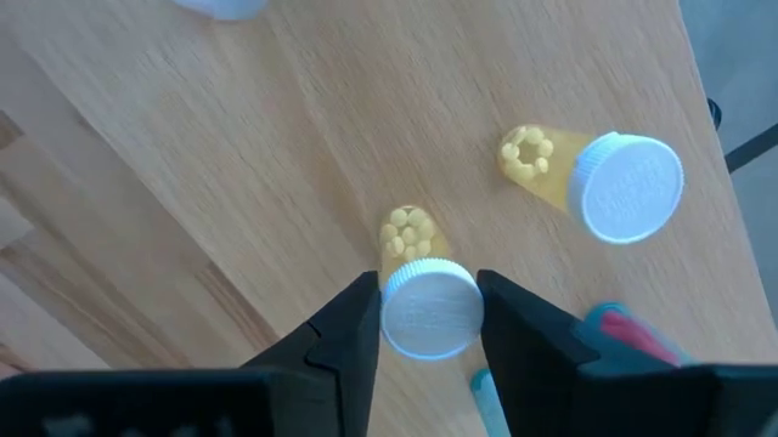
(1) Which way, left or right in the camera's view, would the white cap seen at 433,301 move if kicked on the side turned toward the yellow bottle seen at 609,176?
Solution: left
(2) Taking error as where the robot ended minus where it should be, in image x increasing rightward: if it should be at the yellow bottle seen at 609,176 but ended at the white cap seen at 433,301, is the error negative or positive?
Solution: negative
